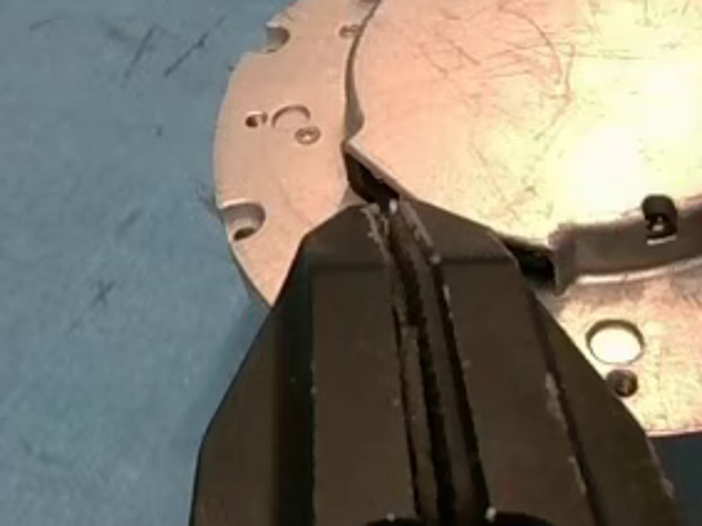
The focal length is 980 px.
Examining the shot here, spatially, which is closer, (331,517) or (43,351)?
(331,517)

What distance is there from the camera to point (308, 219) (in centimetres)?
11.8

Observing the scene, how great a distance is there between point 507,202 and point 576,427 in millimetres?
40

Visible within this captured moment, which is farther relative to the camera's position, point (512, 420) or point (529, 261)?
point (529, 261)

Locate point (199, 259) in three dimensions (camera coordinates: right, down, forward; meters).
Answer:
(-0.026, -0.001, 0.166)

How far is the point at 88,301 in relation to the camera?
0.533 feet

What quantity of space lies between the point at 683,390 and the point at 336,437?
45mm

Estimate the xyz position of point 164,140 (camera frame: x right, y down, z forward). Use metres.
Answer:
(-0.036, -0.024, 0.189)

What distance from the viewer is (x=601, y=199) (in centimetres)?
10.4

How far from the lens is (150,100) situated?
0.653ft

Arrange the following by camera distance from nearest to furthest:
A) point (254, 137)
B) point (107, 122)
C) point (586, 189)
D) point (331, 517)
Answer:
1. point (331, 517)
2. point (586, 189)
3. point (254, 137)
4. point (107, 122)

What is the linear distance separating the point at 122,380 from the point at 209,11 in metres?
0.101

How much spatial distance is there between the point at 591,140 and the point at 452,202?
0.67 inches

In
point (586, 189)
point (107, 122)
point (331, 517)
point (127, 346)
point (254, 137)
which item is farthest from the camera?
point (107, 122)

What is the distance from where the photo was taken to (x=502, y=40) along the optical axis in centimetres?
12.0

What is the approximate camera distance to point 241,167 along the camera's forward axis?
12.4cm

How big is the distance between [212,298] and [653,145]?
7.9 centimetres

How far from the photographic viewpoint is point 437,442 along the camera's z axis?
7.0 centimetres

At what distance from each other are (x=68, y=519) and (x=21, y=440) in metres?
0.017

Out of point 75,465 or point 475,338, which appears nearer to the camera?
point 475,338

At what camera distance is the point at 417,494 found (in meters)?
0.066

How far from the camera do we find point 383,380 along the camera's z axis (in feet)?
0.231

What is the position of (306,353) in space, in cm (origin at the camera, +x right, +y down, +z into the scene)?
(-0.3, 0.6, 7.3)
